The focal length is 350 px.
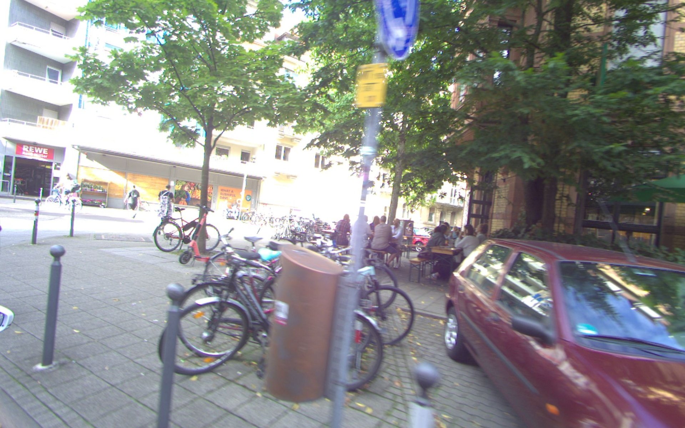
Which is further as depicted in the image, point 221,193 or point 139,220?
point 221,193

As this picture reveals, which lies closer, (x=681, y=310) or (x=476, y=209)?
(x=681, y=310)

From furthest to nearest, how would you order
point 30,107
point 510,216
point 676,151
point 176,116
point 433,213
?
1. point 433,213
2. point 30,107
3. point 510,216
4. point 176,116
5. point 676,151

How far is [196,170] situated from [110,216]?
31.3 feet

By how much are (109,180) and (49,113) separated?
5698 mm

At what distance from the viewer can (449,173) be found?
215 inches

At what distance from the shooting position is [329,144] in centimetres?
915

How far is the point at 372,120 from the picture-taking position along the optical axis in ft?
5.06

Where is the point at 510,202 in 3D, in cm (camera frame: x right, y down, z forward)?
(418, -50, 885)

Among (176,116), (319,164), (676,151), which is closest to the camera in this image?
(676,151)

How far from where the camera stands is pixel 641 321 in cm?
291

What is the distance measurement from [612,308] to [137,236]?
38.4ft

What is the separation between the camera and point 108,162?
2355 cm

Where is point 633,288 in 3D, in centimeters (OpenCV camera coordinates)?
(239, 51, 291)

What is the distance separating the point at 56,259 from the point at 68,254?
0.66m

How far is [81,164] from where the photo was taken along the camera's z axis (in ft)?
74.6

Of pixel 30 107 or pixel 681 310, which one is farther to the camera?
pixel 30 107

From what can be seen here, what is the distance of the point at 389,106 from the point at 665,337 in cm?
306

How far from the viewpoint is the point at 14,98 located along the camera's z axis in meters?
21.7

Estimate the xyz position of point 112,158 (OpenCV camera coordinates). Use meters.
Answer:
(-15.56, -4.20, 23.65)

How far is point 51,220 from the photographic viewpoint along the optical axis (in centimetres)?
1293

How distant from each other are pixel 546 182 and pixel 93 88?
8586 mm

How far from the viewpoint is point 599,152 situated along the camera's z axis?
4.31 m
